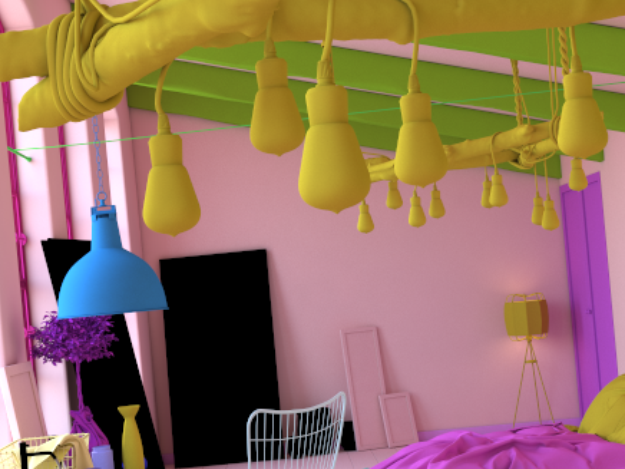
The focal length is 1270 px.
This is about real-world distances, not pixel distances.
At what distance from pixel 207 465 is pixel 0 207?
6930 millimetres

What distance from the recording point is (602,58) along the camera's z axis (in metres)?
8.02

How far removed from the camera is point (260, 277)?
1349 centimetres

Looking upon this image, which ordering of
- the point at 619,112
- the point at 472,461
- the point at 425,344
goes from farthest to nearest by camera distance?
1. the point at 425,344
2. the point at 619,112
3. the point at 472,461

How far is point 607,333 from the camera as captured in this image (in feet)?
40.4

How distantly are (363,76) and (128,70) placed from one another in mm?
7892

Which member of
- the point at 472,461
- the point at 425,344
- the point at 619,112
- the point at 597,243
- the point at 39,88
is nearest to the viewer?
the point at 39,88

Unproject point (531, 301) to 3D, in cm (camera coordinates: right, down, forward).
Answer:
(223, 69, 1314)

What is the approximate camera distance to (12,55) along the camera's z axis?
2.36 metres

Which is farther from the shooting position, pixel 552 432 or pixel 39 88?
pixel 552 432

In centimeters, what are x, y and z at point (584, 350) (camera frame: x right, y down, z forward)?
(280, 121, 1329)

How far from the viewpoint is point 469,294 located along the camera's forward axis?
44.7 ft

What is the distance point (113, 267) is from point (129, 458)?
1.29 metres

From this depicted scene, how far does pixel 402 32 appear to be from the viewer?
2.45 meters

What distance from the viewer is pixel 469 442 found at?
9.91m

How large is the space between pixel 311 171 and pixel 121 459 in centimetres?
664

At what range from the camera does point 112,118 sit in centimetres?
1256

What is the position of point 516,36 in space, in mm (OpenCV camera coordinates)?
(1253, -1214, 8007)

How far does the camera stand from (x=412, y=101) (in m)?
2.42

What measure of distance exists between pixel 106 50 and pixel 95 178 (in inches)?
328

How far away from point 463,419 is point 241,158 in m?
3.65

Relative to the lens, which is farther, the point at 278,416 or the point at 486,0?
the point at 278,416

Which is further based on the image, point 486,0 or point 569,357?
point 569,357
